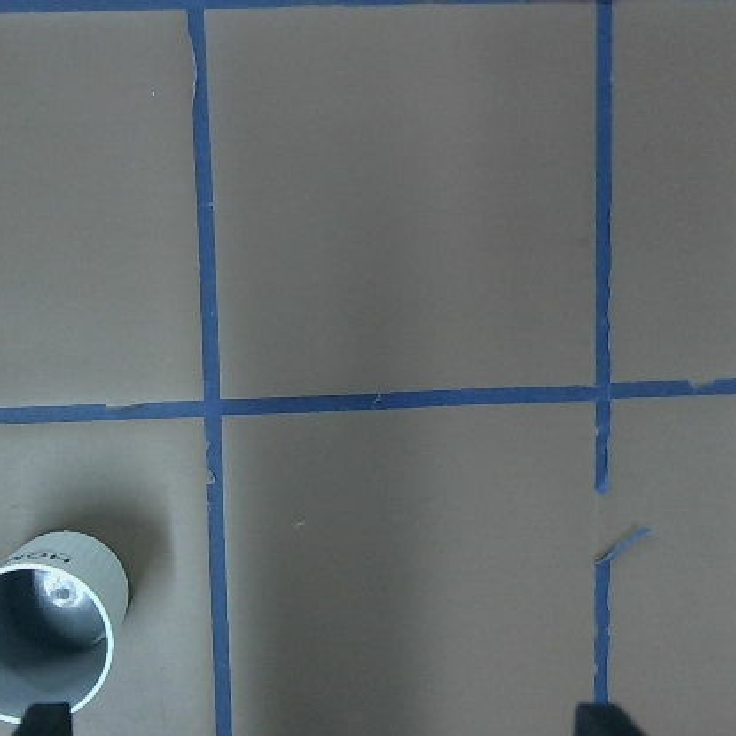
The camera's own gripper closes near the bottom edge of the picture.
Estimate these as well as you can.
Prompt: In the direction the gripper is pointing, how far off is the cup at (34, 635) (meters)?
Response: Looks like 0.331 meters.

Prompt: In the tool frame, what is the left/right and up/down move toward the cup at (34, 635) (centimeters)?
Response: Move the gripper 14.8 centimeters to the left and 10.7 centimeters down.

